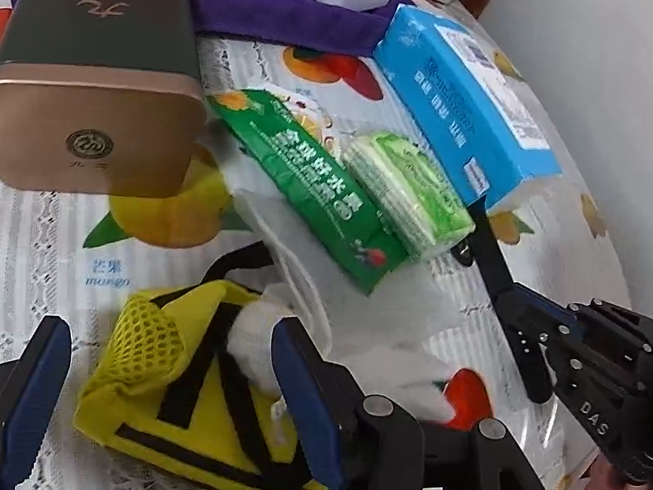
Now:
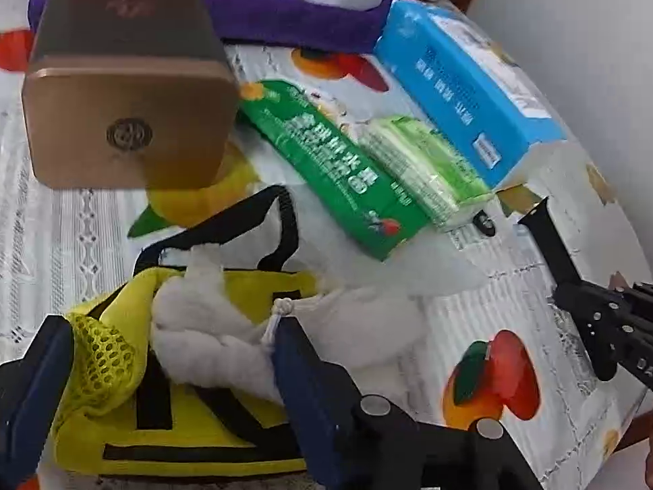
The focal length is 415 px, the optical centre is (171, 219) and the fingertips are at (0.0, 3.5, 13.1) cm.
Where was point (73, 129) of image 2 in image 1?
[31, 136]
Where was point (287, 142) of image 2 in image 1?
[273, 160]
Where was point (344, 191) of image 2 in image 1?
[331, 216]
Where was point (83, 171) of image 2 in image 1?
[44, 175]
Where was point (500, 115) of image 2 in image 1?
[495, 143]
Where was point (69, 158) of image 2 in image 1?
[29, 162]
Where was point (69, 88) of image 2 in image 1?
[26, 98]
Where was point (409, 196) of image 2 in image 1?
[391, 225]
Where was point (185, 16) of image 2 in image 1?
[162, 20]
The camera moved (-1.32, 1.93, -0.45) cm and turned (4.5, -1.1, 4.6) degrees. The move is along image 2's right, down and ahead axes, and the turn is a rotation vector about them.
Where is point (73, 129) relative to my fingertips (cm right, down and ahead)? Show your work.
Same point in image 1: (31, 136)
Lens distortion: small
Corrected for the turn = (31, 136) rotated by (-4.5, 1.1, -4.6) degrees = (37, 181)
Disparity in y = 181 − 129 = 52 px
Pixels from centre = 181 − 219 = -38 px
Depth = (focal length × move down − pixels from centre × move ahead) / disparity = (415 × 1.93 − (-38) × (-0.45)) / 52 = (800.95 − 17.1) / 52 = 783.85 / 52 = 15.1 cm
Right of the camera ≈ -3.7 cm
Down from the camera ≈ -3.4 cm
From the fingertips = (right, down, depth) − fingertips = (-3.7, -3.4, 15.1) − (0.0, 3.5, 13.1) = (-3.7, -6.9, 2.0) cm
If I closed now, would that point be between the fingertips? no
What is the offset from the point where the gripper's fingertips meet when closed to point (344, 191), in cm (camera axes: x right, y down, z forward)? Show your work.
Same point in image 1: (331, 216)
Lens distortion: small
Corrected for the turn = (331, 216) rotated by (-4.5, 1.1, -4.6) degrees = (341, 235)
Disparity in y = 235 − 191 = 44 px
Pixels from centre = 235 − 219 = 16 px
Depth = (focal length × move down − pixels from centre × move ahead) / disparity = (415 × 1.93 − 16 × (-0.45)) / 44 = (800.95 − (-7.2)) / 44 = 808.15 / 44 = 18.4 cm
Right of the camera ≈ 8.2 cm
Down from the camera ≈ -1.3 cm
From the fingertips = (right, down, depth) − fingertips = (8.2, -1.3, 18.4) − (0.0, 3.5, 13.1) = (8.2, -4.8, 5.3) cm
If I closed now, would that point be between the fingertips? no
